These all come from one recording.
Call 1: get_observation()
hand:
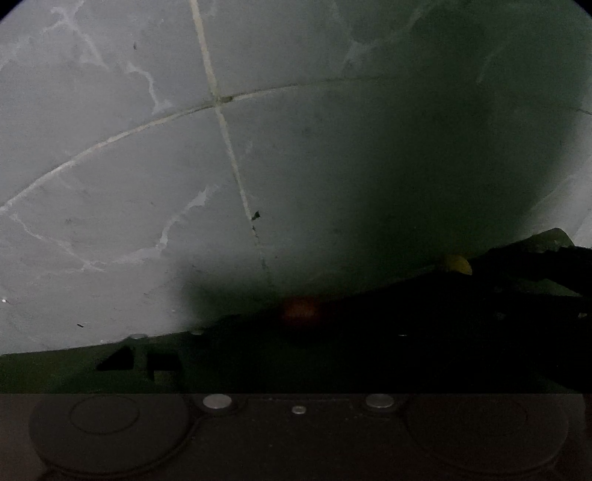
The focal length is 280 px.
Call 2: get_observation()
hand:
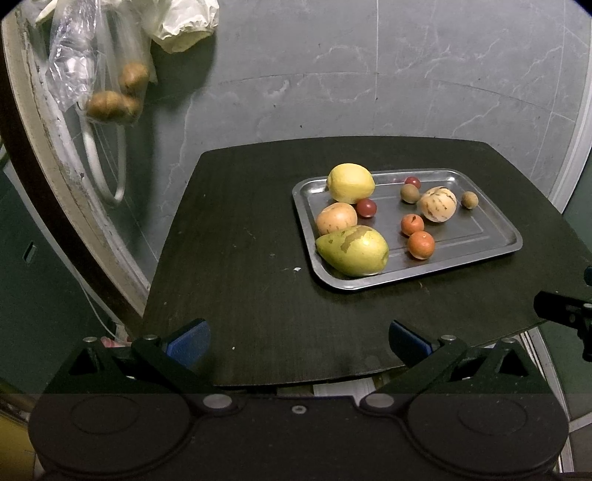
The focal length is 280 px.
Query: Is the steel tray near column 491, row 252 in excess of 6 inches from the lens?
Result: yes
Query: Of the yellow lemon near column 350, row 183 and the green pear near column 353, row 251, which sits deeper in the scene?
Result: the yellow lemon
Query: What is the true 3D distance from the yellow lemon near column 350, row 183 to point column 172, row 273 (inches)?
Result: about 9.6 inches
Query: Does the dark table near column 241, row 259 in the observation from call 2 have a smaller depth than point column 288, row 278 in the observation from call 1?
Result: no
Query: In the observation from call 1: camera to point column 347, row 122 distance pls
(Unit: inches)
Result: about 3.2 inches
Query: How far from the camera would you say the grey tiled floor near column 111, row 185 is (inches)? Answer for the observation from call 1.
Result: about 2.9 inches
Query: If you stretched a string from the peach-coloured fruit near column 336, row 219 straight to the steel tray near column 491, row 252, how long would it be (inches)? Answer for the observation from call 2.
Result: about 7.9 inches
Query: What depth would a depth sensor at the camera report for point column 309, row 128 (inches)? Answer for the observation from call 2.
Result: about 20.9 inches
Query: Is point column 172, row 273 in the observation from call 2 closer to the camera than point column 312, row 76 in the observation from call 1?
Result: no
